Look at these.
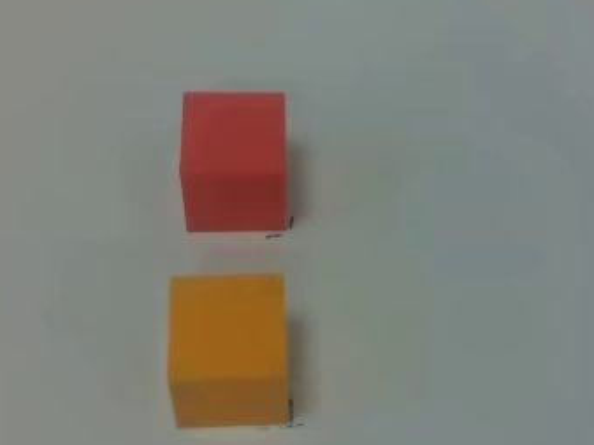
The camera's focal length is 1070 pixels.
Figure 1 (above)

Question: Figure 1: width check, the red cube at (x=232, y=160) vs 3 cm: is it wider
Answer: Yes

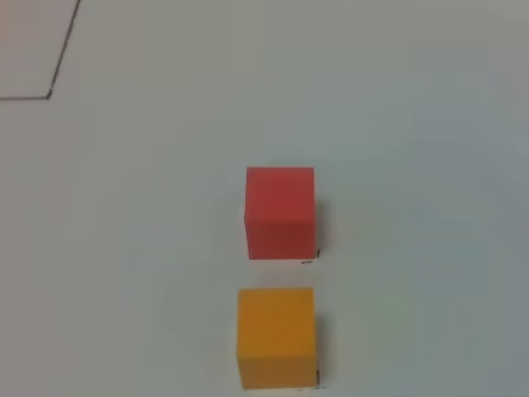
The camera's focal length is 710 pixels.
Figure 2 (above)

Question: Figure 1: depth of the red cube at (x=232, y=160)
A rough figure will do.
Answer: 41 cm

